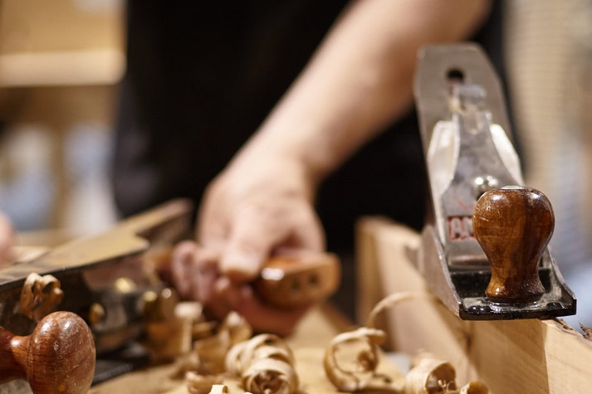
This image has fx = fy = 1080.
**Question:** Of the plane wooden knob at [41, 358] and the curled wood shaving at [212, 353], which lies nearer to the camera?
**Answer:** The plane wooden knob is closest.

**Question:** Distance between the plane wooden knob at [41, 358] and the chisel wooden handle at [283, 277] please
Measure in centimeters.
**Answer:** I get 21.4 cm.

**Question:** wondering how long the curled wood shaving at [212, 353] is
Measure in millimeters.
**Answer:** Roughly 53 mm.

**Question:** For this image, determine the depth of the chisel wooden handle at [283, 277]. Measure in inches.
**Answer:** It's about 27.1 in away.

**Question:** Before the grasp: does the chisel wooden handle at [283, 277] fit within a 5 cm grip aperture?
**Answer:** Yes

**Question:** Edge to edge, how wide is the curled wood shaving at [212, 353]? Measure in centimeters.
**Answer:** Probably around 2.3 cm.

